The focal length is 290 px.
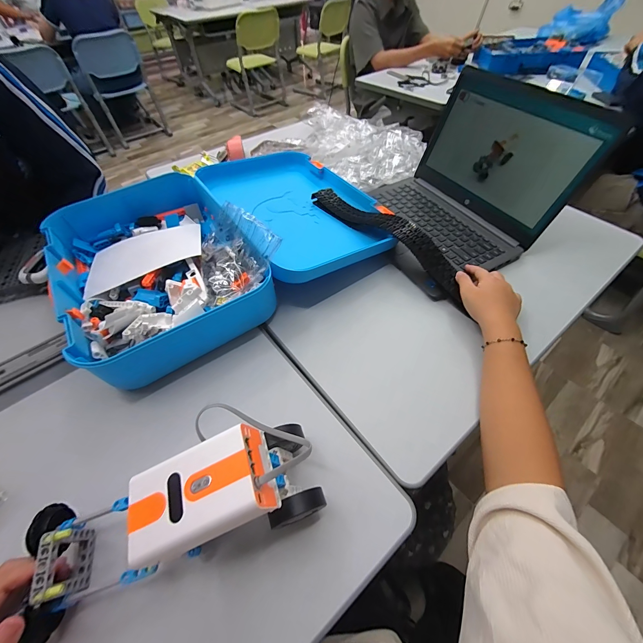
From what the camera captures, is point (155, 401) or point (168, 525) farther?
point (155, 401)

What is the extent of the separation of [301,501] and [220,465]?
0.10 metres

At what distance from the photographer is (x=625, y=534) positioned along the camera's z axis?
29.78 inches

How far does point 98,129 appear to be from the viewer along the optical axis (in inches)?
77.24

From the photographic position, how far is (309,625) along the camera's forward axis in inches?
10.79

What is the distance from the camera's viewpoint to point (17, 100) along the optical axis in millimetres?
504

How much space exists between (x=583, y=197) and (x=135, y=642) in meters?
1.41

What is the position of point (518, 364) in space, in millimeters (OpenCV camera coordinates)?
(250, 54, 370)

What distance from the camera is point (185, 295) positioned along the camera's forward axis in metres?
0.45

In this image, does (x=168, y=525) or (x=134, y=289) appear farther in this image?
(x=134, y=289)

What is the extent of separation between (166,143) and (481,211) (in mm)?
2412

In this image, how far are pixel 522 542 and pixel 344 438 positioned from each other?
19.2cm

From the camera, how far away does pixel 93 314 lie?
435mm

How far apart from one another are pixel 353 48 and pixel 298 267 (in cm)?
149.1

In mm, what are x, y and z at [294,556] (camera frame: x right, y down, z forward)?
(-29, 246, 306)

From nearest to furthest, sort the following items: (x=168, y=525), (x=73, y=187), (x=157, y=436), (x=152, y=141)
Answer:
(x=168, y=525)
(x=157, y=436)
(x=73, y=187)
(x=152, y=141)

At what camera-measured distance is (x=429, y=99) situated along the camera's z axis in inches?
43.25

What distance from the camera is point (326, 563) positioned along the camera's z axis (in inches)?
11.88

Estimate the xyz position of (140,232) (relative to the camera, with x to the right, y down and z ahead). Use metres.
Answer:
(-0.358, -0.175, 0.578)

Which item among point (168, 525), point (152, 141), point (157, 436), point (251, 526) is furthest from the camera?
point (152, 141)

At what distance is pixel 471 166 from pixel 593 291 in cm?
32.0

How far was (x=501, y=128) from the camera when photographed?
0.54 metres
